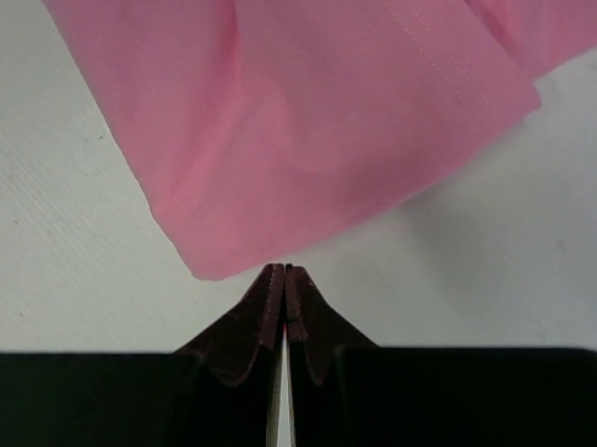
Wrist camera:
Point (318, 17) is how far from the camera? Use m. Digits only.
0.190
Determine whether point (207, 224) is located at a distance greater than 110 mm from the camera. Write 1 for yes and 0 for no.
1
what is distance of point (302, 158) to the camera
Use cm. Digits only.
21.2
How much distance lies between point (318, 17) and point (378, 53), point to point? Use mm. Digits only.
28
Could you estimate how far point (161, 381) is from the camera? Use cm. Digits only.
3.2
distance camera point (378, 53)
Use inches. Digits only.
7.6
